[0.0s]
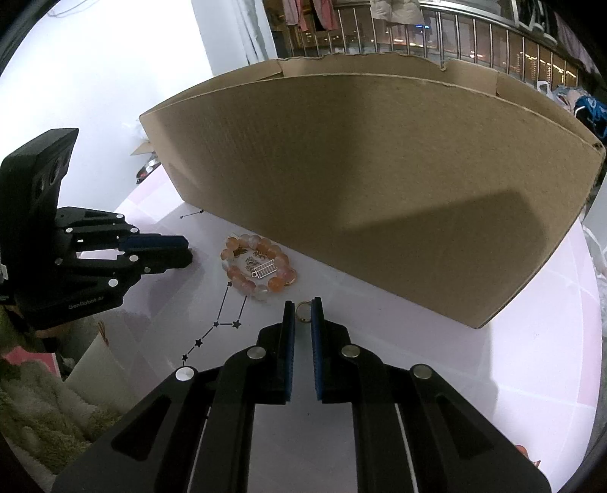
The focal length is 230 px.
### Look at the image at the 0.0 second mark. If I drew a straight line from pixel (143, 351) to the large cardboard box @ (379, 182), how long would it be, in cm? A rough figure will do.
As the crow flies, pixel (143, 351) to the large cardboard box @ (379, 182) is 19cm.

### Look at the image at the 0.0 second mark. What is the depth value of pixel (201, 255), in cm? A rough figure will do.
The depth of pixel (201, 255) is 19cm.

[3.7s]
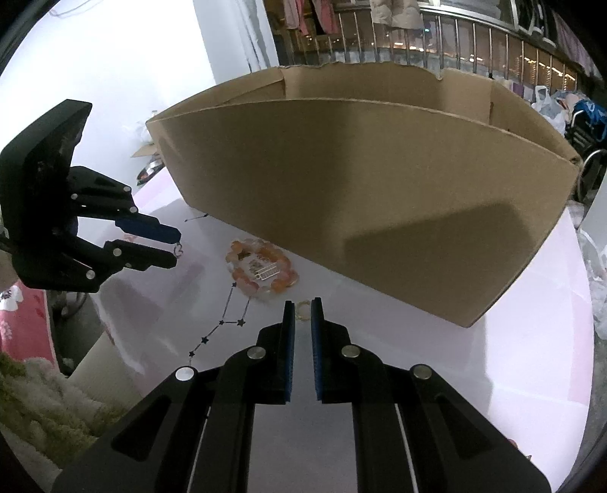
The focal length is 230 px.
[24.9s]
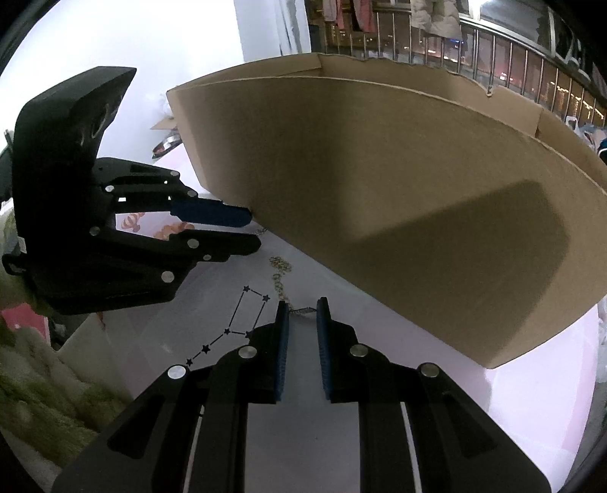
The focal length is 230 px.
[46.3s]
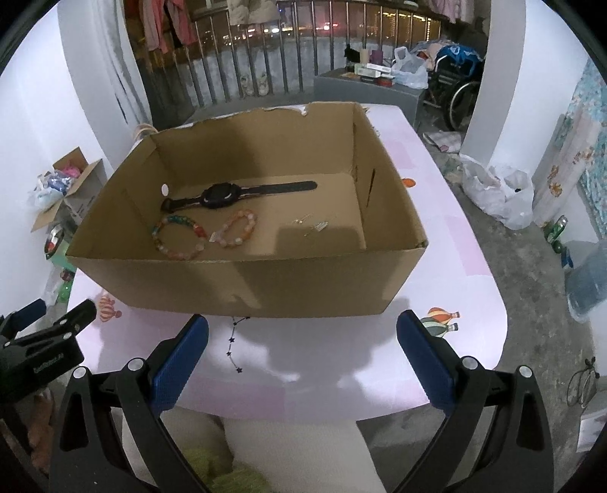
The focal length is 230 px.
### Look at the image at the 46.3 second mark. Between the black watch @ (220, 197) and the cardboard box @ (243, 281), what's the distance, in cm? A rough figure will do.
The black watch @ (220, 197) and the cardboard box @ (243, 281) are 20cm apart.

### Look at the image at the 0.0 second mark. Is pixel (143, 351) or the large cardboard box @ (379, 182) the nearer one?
Measured from the camera, the closer of pixel (143, 351) and the large cardboard box @ (379, 182) is the large cardboard box @ (379, 182).

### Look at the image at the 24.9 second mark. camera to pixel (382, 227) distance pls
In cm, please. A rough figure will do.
Pixel (382, 227) is at a depth of 10cm.

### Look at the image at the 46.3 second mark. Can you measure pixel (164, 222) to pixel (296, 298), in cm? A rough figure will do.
Straight-line distance, pixel (164, 222) to pixel (296, 298): 25cm.

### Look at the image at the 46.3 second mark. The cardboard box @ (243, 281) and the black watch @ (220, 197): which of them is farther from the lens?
Of the cardboard box @ (243, 281) and the black watch @ (220, 197), the one with the larger depth is the black watch.

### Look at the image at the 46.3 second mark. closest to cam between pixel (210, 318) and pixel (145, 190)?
Between pixel (210, 318) and pixel (145, 190), the one more in the foreground is pixel (210, 318).

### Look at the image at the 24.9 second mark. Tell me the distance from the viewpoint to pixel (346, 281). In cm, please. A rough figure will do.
The estimated depth of pixel (346, 281) from the camera is 15cm.

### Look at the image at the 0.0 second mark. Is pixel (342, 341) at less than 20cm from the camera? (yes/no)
Yes.

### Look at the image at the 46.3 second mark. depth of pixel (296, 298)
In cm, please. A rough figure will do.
Looking through the camera, pixel (296, 298) is about 17cm away.

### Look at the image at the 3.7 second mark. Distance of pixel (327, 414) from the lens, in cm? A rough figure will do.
Pixel (327, 414) has a depth from the camera of 10cm.

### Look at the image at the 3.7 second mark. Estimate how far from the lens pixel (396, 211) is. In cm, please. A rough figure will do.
The image puts pixel (396, 211) at a depth of 9cm.

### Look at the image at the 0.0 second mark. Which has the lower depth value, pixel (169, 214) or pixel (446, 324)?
In the comparison between pixel (169, 214) and pixel (446, 324), the closer to the camera is pixel (446, 324).

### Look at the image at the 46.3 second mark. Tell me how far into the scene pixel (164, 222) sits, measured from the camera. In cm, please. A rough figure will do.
The distance between the lens and pixel (164, 222) is 30cm.

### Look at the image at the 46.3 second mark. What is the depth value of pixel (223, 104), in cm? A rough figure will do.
Measured from the camera, pixel (223, 104) is 187cm away.

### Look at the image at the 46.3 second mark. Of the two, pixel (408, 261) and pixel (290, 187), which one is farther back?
Between pixel (408, 261) and pixel (290, 187), the greater distance from the camera belongs to pixel (290, 187).

